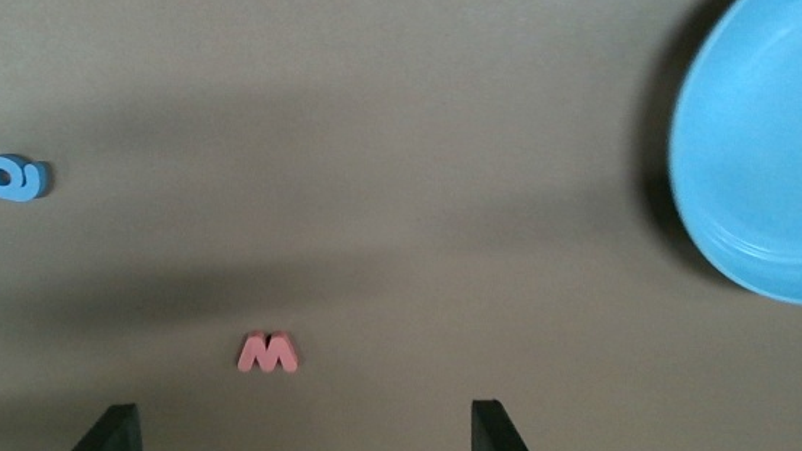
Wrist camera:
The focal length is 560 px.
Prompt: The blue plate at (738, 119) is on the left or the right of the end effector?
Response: Hmm, right.

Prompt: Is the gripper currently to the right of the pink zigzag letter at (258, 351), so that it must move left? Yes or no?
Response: Yes.

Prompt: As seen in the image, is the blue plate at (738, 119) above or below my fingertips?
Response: The blue plate at (738, 119) appears above the fingertips in the image.

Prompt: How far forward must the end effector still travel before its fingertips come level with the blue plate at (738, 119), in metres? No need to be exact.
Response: The blue plate at (738, 119): 0.14 m.

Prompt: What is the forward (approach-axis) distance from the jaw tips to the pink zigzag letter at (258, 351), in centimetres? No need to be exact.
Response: 17 cm in the pointing direction.

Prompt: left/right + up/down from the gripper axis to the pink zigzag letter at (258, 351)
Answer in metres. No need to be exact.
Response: Move 0.04 m to the left and 0.05 m down.

